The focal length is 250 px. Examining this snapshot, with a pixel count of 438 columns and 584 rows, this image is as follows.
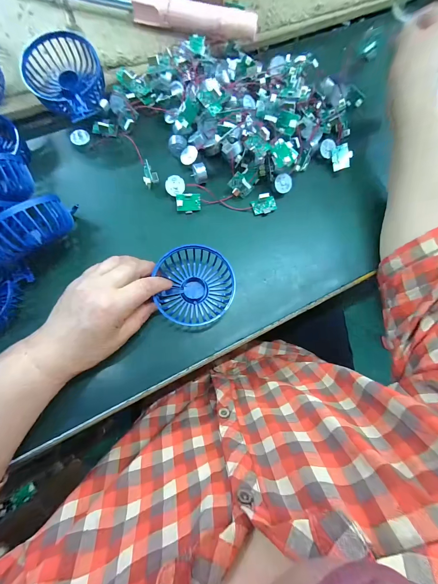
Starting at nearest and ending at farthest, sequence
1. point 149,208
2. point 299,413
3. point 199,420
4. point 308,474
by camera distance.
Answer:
point 308,474, point 299,413, point 199,420, point 149,208

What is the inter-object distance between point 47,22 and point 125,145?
20.5 cm

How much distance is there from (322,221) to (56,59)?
1.315 ft

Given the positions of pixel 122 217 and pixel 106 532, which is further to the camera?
pixel 122 217

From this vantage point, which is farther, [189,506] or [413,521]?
[189,506]

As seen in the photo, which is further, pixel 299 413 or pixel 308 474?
pixel 299 413

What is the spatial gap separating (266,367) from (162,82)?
1.298ft

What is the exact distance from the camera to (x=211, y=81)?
31.2 cm

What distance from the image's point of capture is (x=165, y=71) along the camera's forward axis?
30.8 cm

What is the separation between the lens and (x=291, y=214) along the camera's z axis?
332 mm

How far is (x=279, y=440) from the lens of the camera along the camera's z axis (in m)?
0.227

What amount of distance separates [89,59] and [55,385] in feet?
1.279

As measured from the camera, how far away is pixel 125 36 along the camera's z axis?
1.151ft

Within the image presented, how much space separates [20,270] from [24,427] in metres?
0.157

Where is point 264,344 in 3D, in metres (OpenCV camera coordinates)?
(0.079, 0.091, 0.425)

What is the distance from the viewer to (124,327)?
0.246 m

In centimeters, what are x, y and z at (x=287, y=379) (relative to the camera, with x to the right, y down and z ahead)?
(8.9, 11.5, 32.4)

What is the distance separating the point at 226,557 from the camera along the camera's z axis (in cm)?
15.4

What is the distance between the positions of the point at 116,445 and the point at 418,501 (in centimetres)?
27.5

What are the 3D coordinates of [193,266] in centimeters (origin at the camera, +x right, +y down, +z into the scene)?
(-3.1, -3.1, 30.0)

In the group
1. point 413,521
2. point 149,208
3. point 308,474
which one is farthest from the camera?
point 149,208

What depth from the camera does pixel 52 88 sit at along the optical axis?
1.046 ft

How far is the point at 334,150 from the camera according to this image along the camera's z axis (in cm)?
33.1
